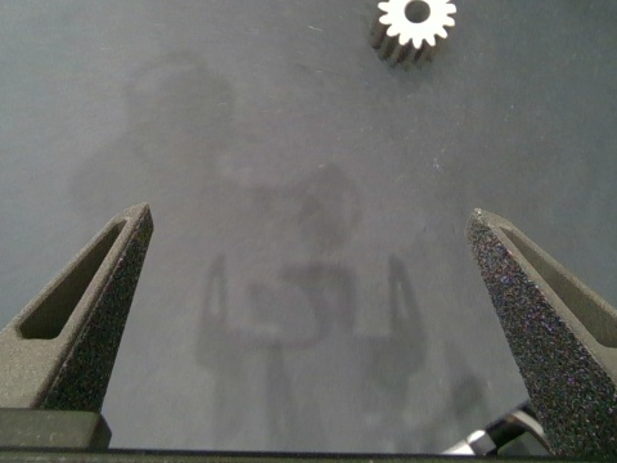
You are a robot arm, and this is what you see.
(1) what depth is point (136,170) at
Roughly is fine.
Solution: 10 inches or so.
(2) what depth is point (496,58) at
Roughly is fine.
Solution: 10 inches or so.
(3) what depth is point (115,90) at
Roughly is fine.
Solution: 10 inches or so.
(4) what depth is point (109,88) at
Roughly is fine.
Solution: 10 inches or so.
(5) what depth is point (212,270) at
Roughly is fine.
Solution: 10 inches or so.
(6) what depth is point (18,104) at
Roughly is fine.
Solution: 10 inches or so.
